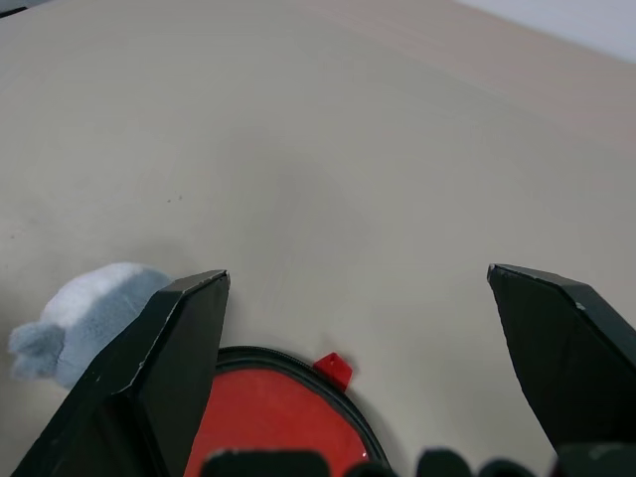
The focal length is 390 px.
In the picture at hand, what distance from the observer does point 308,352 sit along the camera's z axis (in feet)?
0.846

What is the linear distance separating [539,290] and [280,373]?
0.186 meters

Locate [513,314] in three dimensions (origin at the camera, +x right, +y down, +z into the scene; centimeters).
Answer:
(4.7, 1.8, 9.1)

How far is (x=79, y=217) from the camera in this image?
0.335 metres

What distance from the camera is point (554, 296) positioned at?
0.250ft

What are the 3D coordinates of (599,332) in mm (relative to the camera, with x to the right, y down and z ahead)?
(48, 16, 65)

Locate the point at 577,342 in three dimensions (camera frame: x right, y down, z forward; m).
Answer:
(0.047, 0.018, 0.069)

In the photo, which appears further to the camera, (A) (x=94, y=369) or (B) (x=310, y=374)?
(B) (x=310, y=374)

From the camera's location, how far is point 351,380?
0.247 m

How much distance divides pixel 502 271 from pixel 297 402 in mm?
169

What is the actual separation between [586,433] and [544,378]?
13 mm

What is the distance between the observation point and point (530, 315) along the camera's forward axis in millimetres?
84

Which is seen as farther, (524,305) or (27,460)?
(524,305)

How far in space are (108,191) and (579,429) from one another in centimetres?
37.4

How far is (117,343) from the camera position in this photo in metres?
0.066

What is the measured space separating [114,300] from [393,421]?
0.575 ft

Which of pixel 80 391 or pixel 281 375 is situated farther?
pixel 281 375

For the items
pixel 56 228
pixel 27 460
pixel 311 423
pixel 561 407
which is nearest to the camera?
pixel 27 460

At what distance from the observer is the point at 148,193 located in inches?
13.74

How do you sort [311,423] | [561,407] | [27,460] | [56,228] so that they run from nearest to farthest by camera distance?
[27,460] → [561,407] → [311,423] → [56,228]

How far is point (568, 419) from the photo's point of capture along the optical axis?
0.071m

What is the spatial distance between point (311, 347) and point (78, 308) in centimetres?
14.0

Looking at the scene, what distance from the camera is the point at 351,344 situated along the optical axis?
260 mm
